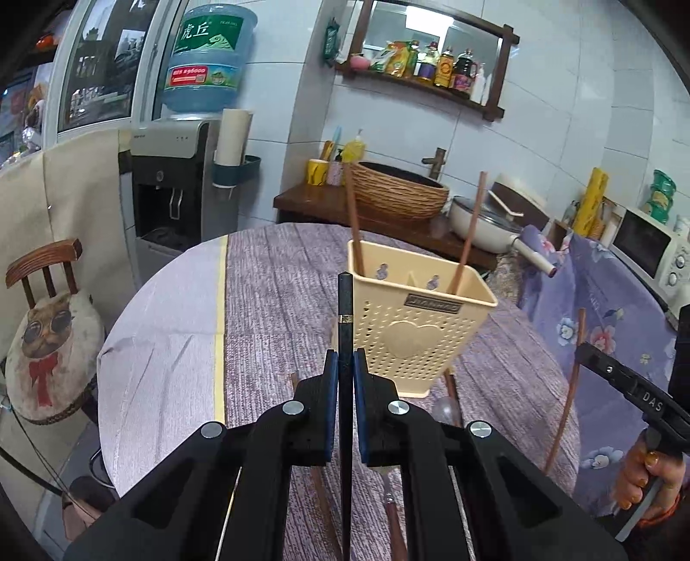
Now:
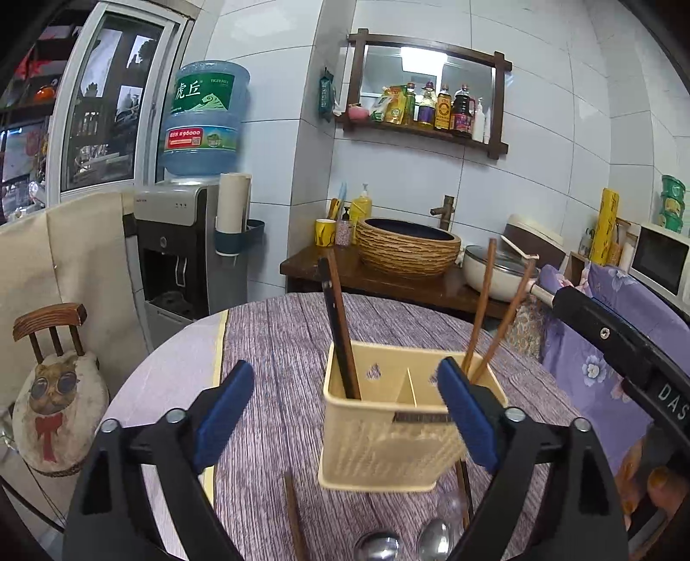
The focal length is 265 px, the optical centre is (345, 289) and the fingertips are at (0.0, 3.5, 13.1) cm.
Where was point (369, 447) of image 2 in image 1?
[381, 333]
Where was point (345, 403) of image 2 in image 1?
[367, 280]
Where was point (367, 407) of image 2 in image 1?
[386, 285]
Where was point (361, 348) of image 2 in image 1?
[372, 247]
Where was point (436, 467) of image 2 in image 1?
[432, 367]
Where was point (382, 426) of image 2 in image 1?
[395, 309]
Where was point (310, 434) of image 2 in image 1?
[314, 341]
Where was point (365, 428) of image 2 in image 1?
[381, 309]
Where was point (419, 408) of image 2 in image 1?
[428, 292]
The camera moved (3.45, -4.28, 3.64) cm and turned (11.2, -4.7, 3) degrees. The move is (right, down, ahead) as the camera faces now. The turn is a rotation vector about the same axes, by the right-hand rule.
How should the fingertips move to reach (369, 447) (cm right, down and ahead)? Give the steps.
In image 1: (381, 333)
Lens distortion: too large to triangulate
Depth by eye ≈ 18.2 cm
Right of the camera ≈ 1.9 cm
Down from the camera ≈ 12.5 cm
From the fingertips = (right, down, depth) − fingertips = (1.9, 12.5, 18.2) − (0.0, 3.5, 13.1) = (1.9, 9.0, 5.1) cm
Would the fingertips close on that exact spot? no
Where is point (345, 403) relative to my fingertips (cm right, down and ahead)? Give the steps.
In image 1: (367, 280)
Lens distortion: too large to triangulate
Depth by eye ≈ 15.9 cm
Right of the camera ≈ 0.0 cm
Down from the camera ≈ 7.3 cm
From the fingertips = (right, down, depth) − fingertips = (0.0, 7.3, 15.9) − (0.0, 3.5, 13.1) = (0.0, 3.8, 2.8) cm
Would the fingertips close on that exact spot? no
